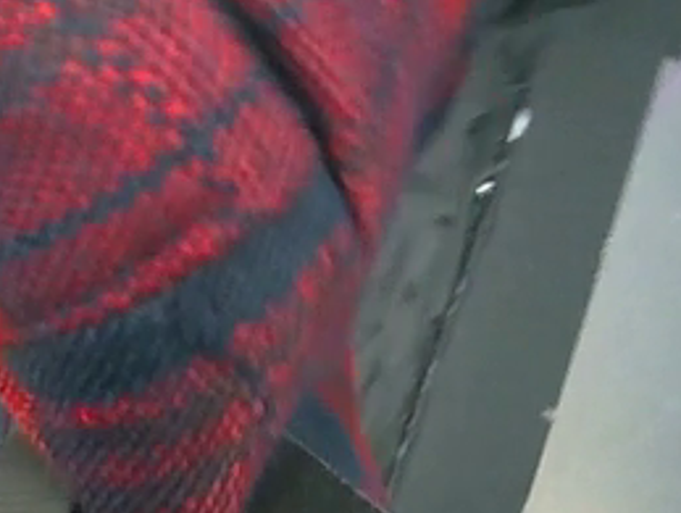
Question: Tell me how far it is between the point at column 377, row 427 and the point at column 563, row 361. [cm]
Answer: 8.8 cm

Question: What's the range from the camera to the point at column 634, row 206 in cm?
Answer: 49.1 cm

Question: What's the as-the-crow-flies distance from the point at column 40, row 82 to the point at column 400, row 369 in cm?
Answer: 38.4 cm

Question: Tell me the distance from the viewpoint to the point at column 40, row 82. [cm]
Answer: 7.2 cm

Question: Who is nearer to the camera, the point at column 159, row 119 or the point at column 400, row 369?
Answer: The point at column 159, row 119

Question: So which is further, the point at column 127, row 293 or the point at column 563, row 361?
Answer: The point at column 563, row 361

